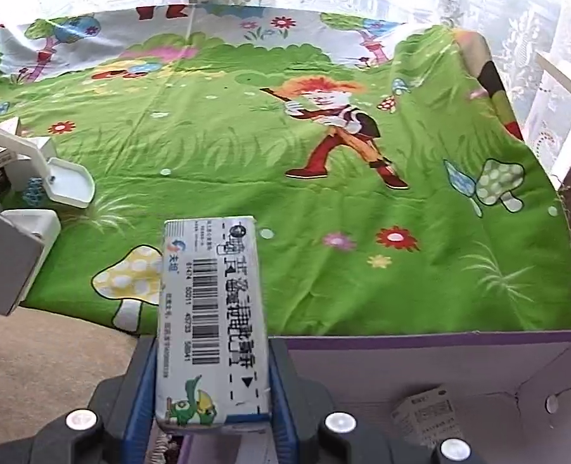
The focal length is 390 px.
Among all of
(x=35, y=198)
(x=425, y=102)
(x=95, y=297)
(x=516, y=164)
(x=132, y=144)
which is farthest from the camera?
(x=425, y=102)

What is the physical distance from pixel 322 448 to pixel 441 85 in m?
0.47

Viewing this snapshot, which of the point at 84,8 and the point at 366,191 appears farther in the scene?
the point at 84,8

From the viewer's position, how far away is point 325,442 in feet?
0.25

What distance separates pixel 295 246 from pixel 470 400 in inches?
8.95

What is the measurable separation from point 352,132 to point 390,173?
0.272 feet

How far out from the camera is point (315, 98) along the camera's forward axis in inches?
19.30

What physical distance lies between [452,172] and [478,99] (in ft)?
0.34

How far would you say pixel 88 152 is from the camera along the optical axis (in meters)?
0.37

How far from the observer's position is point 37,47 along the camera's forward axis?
580mm

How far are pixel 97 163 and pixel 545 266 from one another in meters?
0.44

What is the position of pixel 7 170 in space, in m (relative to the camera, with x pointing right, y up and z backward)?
(-0.265, 0.063, -0.306)

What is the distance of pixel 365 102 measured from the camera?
49.6cm

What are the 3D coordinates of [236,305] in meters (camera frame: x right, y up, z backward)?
(-0.015, -0.023, -0.119)

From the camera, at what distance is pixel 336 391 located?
0.945ft

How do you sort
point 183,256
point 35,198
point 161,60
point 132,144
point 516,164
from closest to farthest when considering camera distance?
point 183,256 < point 35,198 < point 516,164 < point 132,144 < point 161,60

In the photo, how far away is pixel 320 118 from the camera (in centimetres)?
44.8

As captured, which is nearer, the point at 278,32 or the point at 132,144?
the point at 132,144

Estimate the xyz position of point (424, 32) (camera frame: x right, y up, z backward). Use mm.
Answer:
(230, 306, -526)

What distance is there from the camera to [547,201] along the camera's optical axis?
1.010ft

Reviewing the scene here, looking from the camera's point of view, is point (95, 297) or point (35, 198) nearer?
point (95, 297)

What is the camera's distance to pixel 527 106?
2.284 ft

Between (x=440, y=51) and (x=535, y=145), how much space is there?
1.839ft
